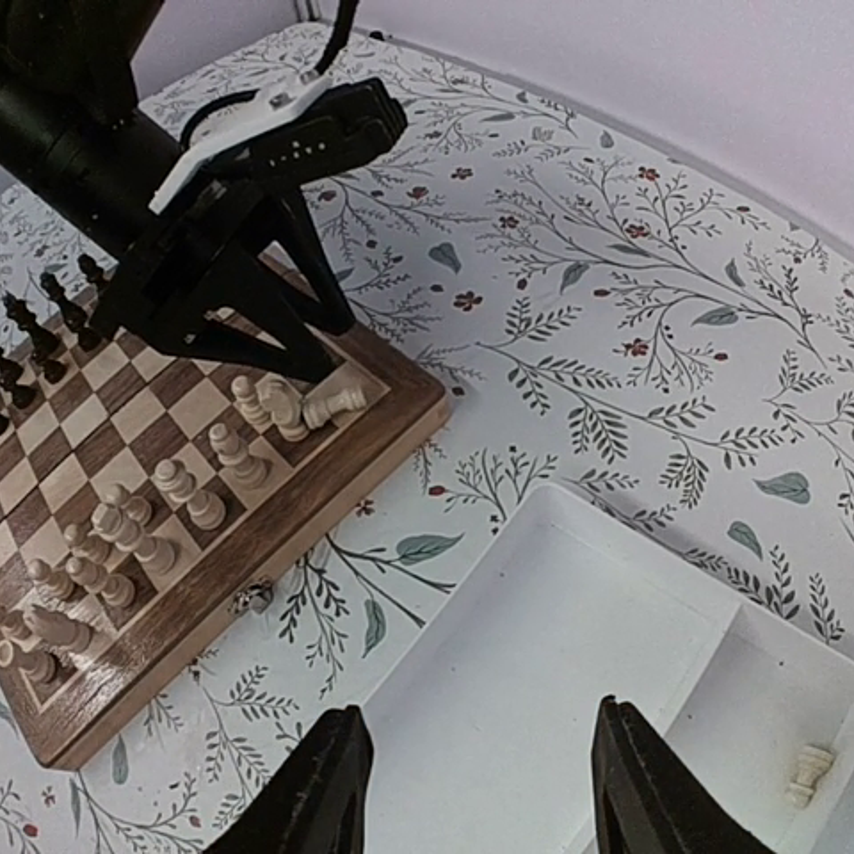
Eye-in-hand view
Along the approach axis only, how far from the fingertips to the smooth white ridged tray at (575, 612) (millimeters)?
I'd say 137 millimeters.

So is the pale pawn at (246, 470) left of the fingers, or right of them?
Left.

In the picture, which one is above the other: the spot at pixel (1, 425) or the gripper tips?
The spot at pixel (1, 425) appears above the gripper tips in the picture.

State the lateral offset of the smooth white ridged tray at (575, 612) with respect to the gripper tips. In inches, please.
Probably 1.9 inches right.

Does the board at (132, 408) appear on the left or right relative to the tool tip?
Hmm, left.

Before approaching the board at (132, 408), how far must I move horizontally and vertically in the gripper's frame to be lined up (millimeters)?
Move 197 millimeters left and 41 millimeters down.

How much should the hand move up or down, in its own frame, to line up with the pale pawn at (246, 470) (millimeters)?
Go 51 millimeters down.

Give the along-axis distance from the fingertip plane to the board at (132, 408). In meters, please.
0.231 meters in the pointing direction.

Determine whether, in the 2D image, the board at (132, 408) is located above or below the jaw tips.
In the 2D image, the board at (132, 408) is above the jaw tips.

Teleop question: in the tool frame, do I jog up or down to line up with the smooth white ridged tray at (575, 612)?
You'd move down.

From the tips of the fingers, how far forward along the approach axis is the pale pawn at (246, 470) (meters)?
Approximately 0.179 meters.

